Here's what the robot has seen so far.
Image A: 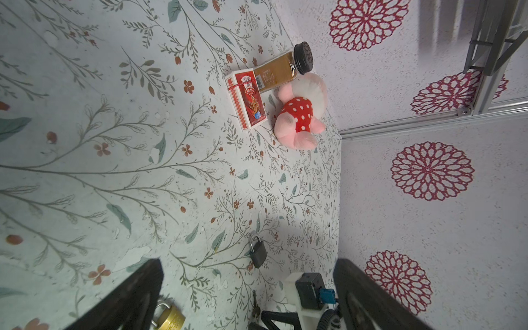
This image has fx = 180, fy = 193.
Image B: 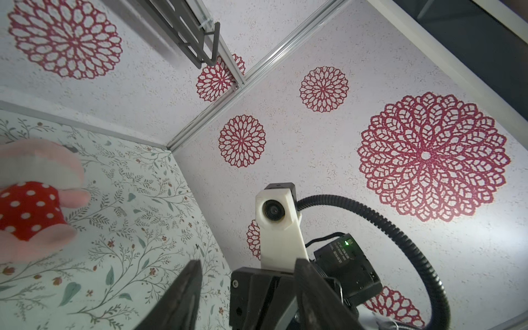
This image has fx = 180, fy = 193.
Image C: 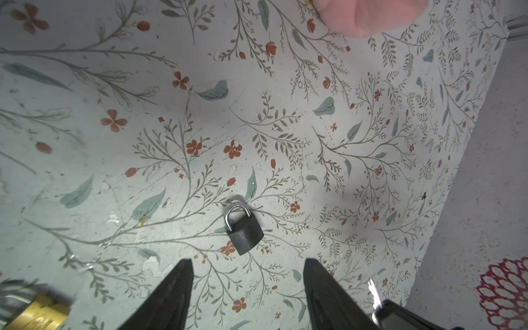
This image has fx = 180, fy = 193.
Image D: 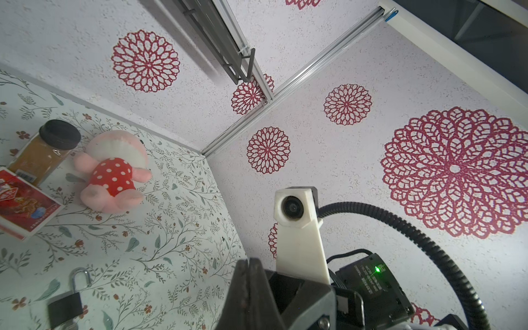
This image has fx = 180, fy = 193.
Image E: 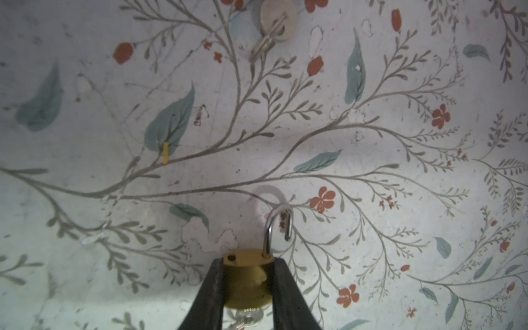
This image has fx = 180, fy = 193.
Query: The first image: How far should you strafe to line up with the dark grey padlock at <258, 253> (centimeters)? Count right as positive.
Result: 2
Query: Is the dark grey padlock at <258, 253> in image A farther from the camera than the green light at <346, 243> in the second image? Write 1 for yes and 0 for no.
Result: 1
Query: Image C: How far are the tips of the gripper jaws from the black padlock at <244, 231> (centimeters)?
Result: 9
